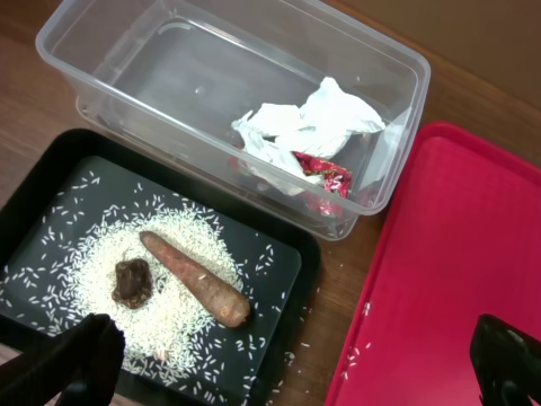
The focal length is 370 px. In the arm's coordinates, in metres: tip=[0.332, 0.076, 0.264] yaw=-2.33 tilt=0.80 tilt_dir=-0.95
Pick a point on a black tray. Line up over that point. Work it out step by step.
Black tray: at (82, 153)
Spot straight below the gripper: (239, 327)
Offset right in the image ~ -0.165 m
Offset up in the image ~ 0.162 m
Image right, in the arm's axes = (cos(yaw), sin(yaw)) = (cos(-2.33), sin(-2.33)) = (-0.688, -0.725)
Image up, in the arm's axes = (-sin(yaw), cos(yaw)) = (0.725, -0.688)
Move = offset right * image right + offset up * image up = -0.165 * (-0.688, -0.725) + 0.162 * (0.725, -0.688) = (0.231, 0.008) m
Target = tip + move = (0.332, 0.076) + (0.231, 0.008) = (0.563, 0.084) m
Distance to move = sqrt(0.231**2 + 0.008**2) = 0.231 m
Lined up to begin with (within 0.02 m)? 0.231 >= 0.02, so no
